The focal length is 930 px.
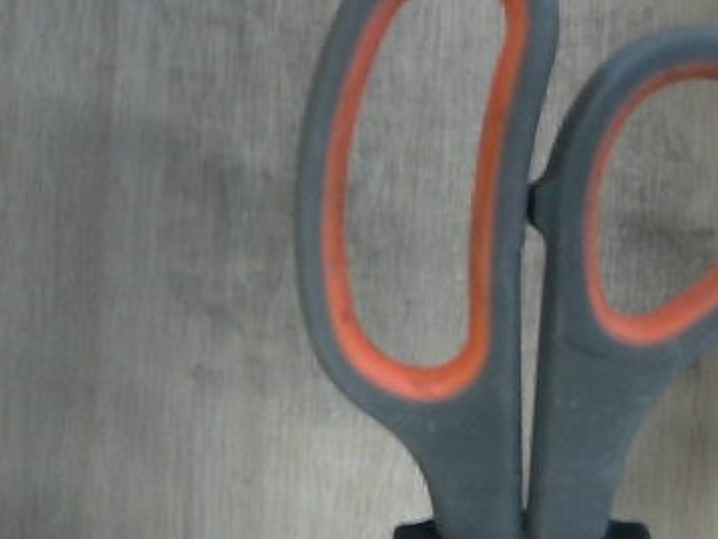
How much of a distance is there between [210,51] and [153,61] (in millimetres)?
13

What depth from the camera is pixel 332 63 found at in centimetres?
14.1

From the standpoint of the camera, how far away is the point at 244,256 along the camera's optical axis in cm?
22.1

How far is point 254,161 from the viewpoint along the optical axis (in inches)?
8.60

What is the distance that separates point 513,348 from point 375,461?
94 millimetres

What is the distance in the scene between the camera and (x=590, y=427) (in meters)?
0.14

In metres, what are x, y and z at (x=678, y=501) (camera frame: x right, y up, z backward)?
(0.079, -0.058, -0.227)

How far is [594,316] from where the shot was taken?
0.14 m

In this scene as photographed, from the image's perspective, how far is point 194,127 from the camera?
0.22 meters

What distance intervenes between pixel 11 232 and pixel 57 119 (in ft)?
0.09

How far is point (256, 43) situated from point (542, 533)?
12.8 cm

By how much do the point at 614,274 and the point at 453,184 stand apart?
1.77 inches

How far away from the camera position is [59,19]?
0.706 feet

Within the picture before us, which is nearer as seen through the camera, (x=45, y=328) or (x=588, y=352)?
(x=588, y=352)

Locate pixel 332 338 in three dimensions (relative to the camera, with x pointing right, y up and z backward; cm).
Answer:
(-0.4, -1.1, -14.4)

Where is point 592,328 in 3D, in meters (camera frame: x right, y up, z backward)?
(0.035, -0.009, -0.137)

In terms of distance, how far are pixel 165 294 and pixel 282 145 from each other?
1.73 inches

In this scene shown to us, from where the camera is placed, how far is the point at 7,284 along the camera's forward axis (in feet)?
0.73

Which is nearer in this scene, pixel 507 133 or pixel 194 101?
pixel 507 133

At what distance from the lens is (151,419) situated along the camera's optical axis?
0.23 meters

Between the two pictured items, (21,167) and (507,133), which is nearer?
(507,133)
